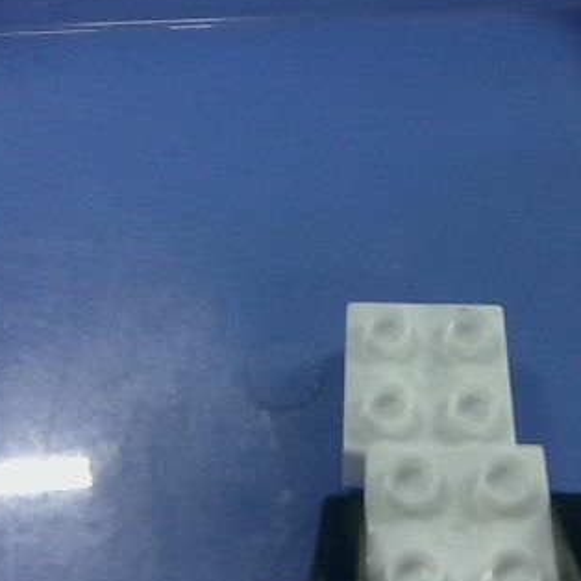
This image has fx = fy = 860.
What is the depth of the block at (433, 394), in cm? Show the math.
Actual span ≈ 3.1 cm
Edge pixels: (345, 394), (509, 394)
Span in the image = 509 - 345 = 164 px
Depth = focal length · actual span / span in the image = 860 · 3.1 / 164 = 16.3 cm
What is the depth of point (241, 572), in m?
0.161
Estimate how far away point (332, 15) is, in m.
0.248
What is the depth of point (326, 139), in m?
0.222
